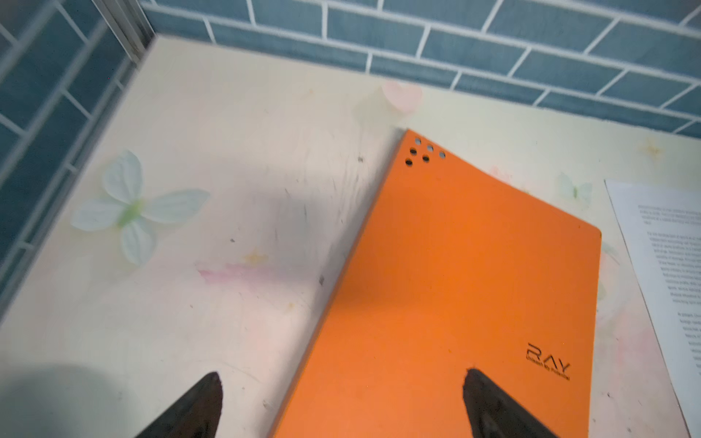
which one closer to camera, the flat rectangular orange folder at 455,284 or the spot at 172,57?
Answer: The flat rectangular orange folder at 455,284
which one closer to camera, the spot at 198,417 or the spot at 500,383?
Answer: The spot at 198,417
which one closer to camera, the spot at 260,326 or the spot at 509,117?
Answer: The spot at 260,326
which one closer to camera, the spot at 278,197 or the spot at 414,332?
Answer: The spot at 414,332
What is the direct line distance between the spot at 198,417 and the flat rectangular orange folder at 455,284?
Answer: Around 211 mm
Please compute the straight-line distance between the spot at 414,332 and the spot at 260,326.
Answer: Around 130 mm
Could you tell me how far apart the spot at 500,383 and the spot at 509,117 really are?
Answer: Around 295 mm
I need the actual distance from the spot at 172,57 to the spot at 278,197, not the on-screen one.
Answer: Around 225 mm
